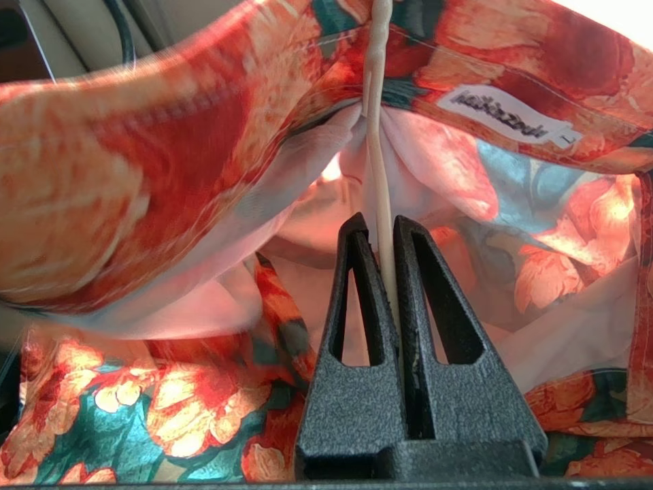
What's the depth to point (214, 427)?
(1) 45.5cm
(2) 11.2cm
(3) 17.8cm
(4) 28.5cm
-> (4)
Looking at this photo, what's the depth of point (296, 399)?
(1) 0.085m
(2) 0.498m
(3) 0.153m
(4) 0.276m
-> (4)
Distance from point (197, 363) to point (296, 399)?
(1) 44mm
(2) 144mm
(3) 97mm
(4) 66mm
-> (3)
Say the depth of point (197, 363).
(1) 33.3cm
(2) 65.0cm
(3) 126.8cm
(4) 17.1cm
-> (1)
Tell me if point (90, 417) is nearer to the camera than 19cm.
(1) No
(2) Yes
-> (1)
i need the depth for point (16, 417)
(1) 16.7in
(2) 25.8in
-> (1)
